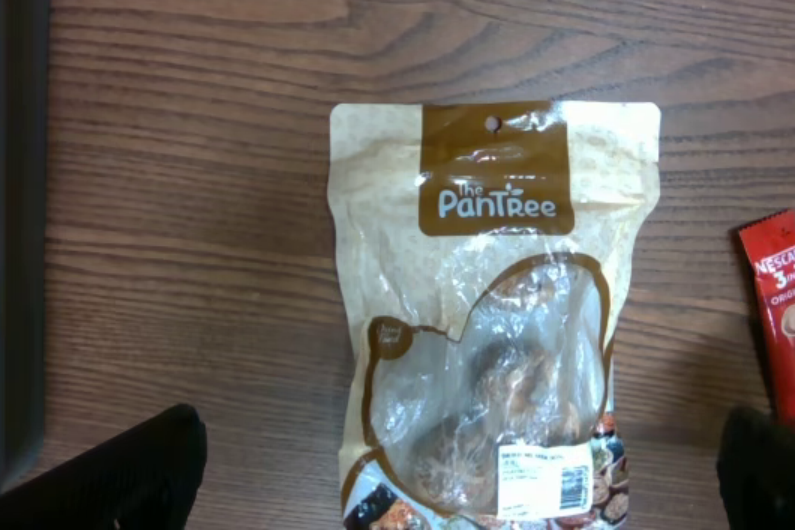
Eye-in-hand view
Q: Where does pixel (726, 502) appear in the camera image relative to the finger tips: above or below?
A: Below.
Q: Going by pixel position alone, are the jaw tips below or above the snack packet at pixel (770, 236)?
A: Below.
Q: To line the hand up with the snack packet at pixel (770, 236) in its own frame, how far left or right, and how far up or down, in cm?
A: 16.0cm to the right, 2.4cm down.
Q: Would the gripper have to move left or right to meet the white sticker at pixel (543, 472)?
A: Right.
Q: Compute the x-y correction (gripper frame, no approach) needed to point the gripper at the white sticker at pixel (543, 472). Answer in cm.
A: 4.4cm to the right, 12.3cm down.
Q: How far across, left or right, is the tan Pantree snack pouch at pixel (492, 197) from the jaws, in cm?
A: 1.8cm to the right.
